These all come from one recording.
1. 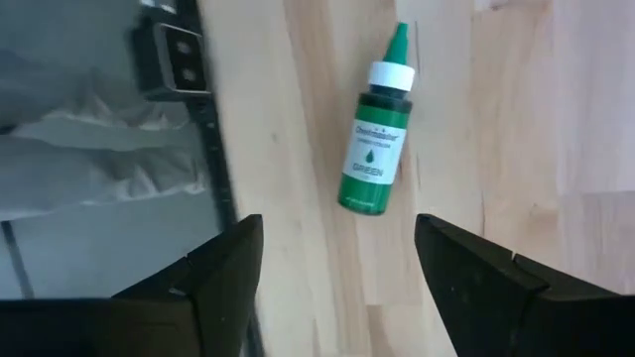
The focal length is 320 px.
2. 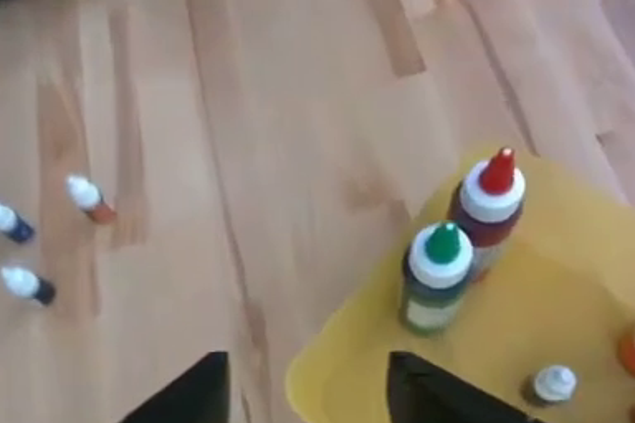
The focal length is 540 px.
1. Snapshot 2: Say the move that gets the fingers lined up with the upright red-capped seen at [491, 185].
right 9.2 centimeters / up 1.3 centimeters
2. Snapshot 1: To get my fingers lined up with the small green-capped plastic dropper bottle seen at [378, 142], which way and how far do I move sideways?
right 2.7 centimeters
